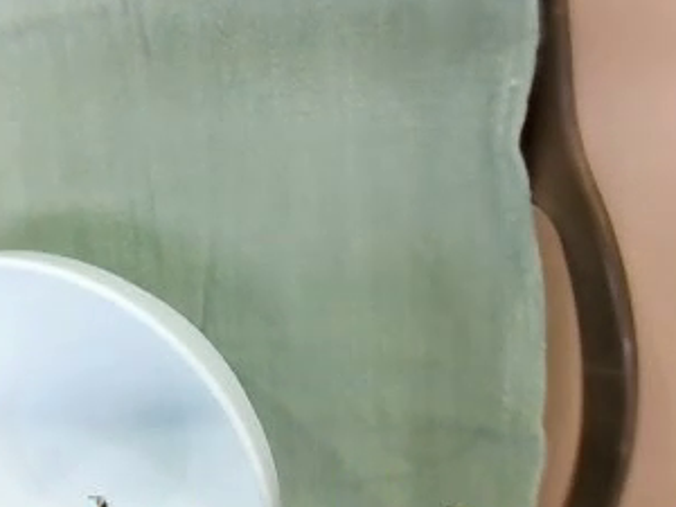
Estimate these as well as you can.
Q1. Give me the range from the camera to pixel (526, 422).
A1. 0.19 m

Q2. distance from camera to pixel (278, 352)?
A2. 0.20 m

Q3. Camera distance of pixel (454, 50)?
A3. 0.18 m

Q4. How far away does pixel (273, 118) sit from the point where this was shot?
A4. 0.19 m

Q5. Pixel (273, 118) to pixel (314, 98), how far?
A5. 0.01 m

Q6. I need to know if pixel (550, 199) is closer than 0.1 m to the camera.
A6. no

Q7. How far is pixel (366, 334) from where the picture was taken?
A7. 0.20 m

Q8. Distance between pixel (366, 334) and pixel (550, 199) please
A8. 0.06 m

